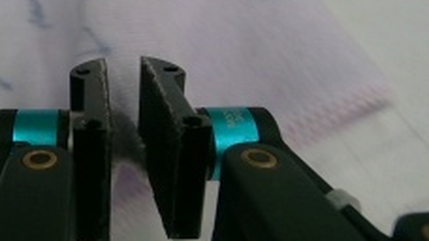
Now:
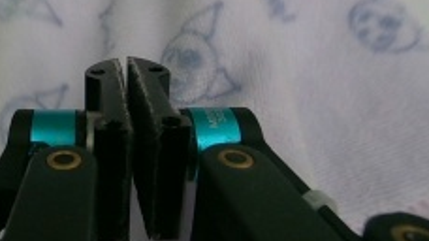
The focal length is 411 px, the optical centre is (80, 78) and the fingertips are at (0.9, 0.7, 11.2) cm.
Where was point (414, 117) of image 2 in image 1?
[286, 53]
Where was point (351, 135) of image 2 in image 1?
[238, 76]
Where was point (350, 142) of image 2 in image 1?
[237, 82]
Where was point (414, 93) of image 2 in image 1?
[288, 31]
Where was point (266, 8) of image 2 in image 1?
out of view
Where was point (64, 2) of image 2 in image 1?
out of view
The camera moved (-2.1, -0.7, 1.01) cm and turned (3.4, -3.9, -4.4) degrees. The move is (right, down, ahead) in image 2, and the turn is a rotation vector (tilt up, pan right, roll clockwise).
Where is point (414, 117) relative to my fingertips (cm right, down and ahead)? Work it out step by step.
Match in image 1: (286, 53)
Lens distortion: small
With the camera's turn undone = (286, 53) rotated by (-3.4, 3.9, 4.4) degrees = (323, 94)
Parallax in x = 323 - 414 = -91 px
Pixels from centre = 323 - 80 = 243 px
Depth = (focal length * move right - pixels from centre * move ahead) / parallax = (411 * (-2.1) - 243 * 1.01) / (-91) = (-863.1 - 245.43) / (-91) = -1108.53 / (-91) = 12.2 cm
Right of the camera ~ 10.1 cm
Down from the camera ~ 1.2 cm
From the fingertips = (right, down, depth) - fingertips = (10.1, 1.2, 12.2) - (0.9, 0.7, 11.2) = (9.2, 0.5, 1.0) cm
Would closing now pinch that exact spot? no
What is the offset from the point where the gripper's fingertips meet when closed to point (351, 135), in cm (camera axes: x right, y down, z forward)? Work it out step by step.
Match in image 1: (238, 76)
Lens distortion: small
With the camera's turn undone = (238, 76) rotated by (-3.4, 3.9, 4.4) degrees = (270, 114)
Parallax in x = 270 - 351 = -81 px
Pixels from centre = 270 - 80 = 190 px
Depth = (focal length * move right - pixels from centre * move ahead) / parallax = (411 * (-2.1) - 190 * 1.01) / (-81) = (-863.1 - 191.9) / (-81) = -1055 / (-81) = 13.0 cm
Right of the camera = (x - centre x) * depth / focal length = (351 - 80) * 13.0 / 411 = 8.6 cm
Down from the camera = (y - centre y) * depth / focal length = (135 - 78) * 13.0 / 411 = 1.8 cm
From the fingertips = (right, down, depth) - fingertips = (8.6, 1.8, 13.0) - (0.9, 0.7, 11.2) = (7.7, 1.1, 1.8) cm
Would closing now pinch that exact spot? no
